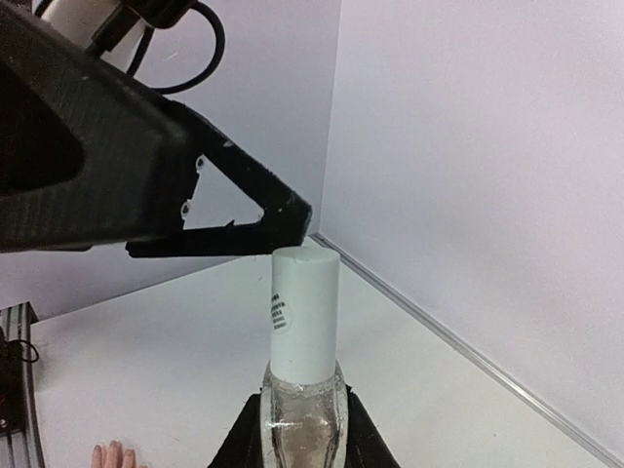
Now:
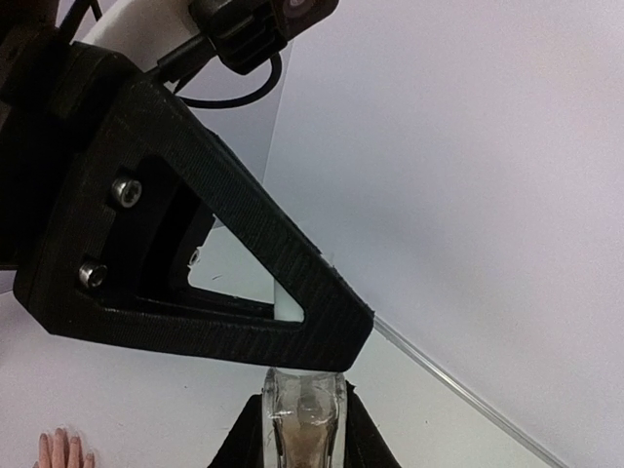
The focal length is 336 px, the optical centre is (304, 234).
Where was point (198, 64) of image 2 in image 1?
moved
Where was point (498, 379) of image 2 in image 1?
[571, 388]
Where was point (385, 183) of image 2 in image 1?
[443, 188]
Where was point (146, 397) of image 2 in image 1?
[204, 412]
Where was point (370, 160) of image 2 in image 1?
[426, 166]
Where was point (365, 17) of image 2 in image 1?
[403, 21]
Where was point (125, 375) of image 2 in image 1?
[184, 391]
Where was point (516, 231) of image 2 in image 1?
[580, 225]
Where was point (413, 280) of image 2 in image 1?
[479, 287]
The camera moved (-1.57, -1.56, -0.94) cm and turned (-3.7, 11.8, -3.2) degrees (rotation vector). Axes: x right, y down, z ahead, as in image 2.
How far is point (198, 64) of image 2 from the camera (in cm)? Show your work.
Match in image 1: it moved, so can't triangulate
Estimated depth ≈ 9.1 cm
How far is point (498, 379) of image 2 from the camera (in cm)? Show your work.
Match in image 1: (571, 388)
Lens distortion: too large to triangulate
Estimated depth ≈ 52.7 cm
